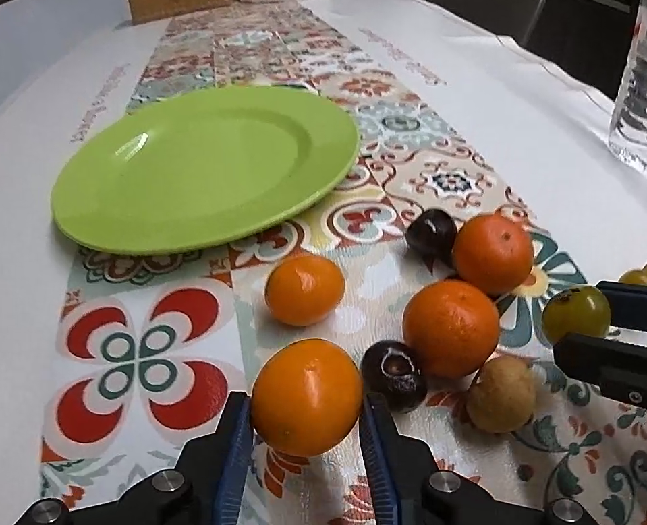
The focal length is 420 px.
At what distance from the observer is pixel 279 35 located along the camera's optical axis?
22.31 inches

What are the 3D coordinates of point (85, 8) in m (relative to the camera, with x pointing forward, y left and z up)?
(1.414, 1.065, 1.206)

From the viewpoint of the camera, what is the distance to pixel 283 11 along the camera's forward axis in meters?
0.73

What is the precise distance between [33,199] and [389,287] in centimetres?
29.0

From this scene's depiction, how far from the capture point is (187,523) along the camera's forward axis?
0.202ft

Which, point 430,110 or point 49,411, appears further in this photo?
point 430,110

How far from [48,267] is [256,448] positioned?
0.18 metres

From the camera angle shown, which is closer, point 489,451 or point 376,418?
point 376,418

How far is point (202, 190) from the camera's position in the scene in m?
0.26

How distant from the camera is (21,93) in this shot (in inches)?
21.59

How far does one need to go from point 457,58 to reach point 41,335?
544 mm

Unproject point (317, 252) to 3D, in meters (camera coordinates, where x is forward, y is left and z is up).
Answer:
(0.219, 0.003, 0.005)

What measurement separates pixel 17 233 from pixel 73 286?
102 mm

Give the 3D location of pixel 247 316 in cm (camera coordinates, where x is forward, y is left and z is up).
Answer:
(19.0, 3.5, -2.5)

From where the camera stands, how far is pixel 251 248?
223mm

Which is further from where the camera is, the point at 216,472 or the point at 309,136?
the point at 309,136

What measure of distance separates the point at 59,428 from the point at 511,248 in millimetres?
220

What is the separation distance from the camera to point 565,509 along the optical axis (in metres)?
0.06

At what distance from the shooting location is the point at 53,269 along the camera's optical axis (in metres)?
0.22

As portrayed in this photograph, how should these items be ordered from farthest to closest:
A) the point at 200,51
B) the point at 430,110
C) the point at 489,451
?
1. the point at 200,51
2. the point at 430,110
3. the point at 489,451

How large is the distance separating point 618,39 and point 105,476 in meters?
2.79

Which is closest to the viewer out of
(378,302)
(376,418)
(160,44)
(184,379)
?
(376,418)

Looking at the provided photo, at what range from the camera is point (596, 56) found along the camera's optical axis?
1.77m
